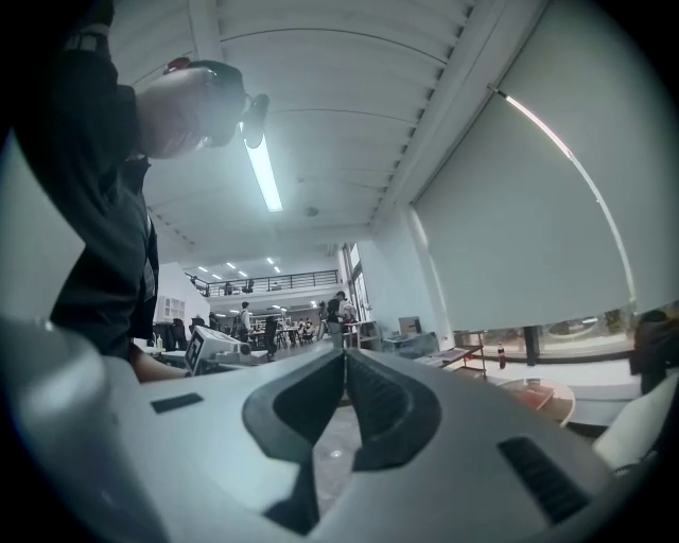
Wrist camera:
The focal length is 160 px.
distance from camera to the spot at pixel (x=462, y=217): 1.4m.
the spot at pixel (x=399, y=301) distance from viewpoint: 2.5m.
spatial distance the spot at pixel (x=272, y=311) to the spot at pixel (x=390, y=342): 3.2m.
Euclidean distance the spot at pixel (x=283, y=153) to the spot at pixel (x=245, y=247): 1.9m.
estimated depth of the spot at pixel (x=395, y=242): 2.4m.
the spot at pixel (x=283, y=153) distance from viewpoint: 1.5m.
lens-to-spot at pixel (x=245, y=247) distance: 2.7m.
